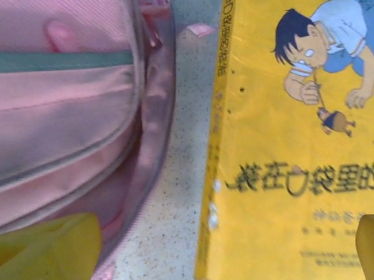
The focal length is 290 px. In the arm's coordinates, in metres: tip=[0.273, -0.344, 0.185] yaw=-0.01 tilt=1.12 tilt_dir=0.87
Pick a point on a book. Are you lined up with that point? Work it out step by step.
Book: pixel (319, 133)
Spot straight below the gripper: (29, 218)
Gap right in the image ≈ 0.082 m
Gap up in the image ≈ 0.049 m
Image right, in the arm's axes = (cos(yaw), sin(yaw)) = (cos(-0.01), sin(-0.01)) = (1.000, -0.010)
Image up, in the arm's axes = (-sin(yaw), cos(yaw)) = (0.010, 1.000)
Move = gap right × image right + gap up × image up = 0.082 × (1.000, -0.010) + 0.049 × (0.010, 1.000) = (0.082, 0.048) m
New position = tip + move = (0.273, -0.344) + (0.082, 0.048) = (0.355, -0.296) m
Length of the move = √(0.082² + 0.048²) = 0.095 m
Lined up (within 0.02 m)? 0.095 ≥ 0.02, so no
